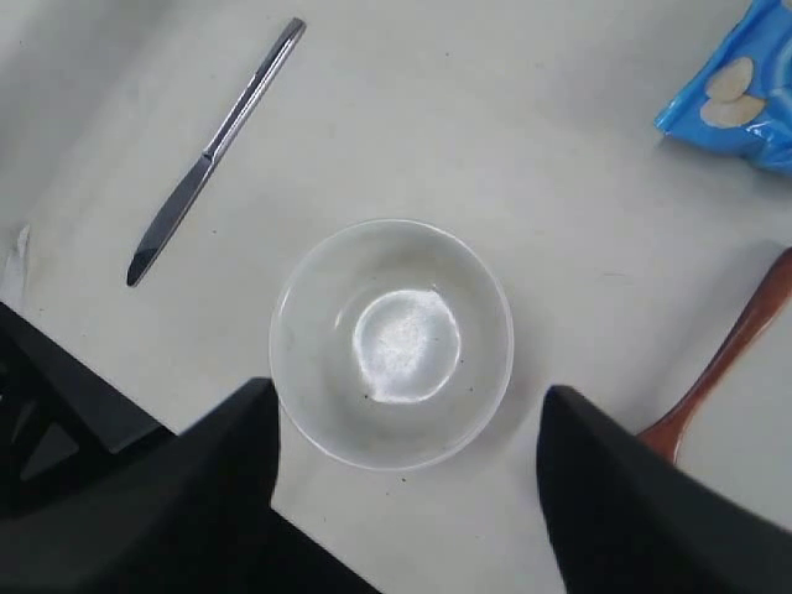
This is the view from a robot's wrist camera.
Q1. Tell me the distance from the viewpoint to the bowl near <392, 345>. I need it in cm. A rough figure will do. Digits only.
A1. 35

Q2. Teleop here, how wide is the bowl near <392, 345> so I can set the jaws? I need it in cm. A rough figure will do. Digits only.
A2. 12

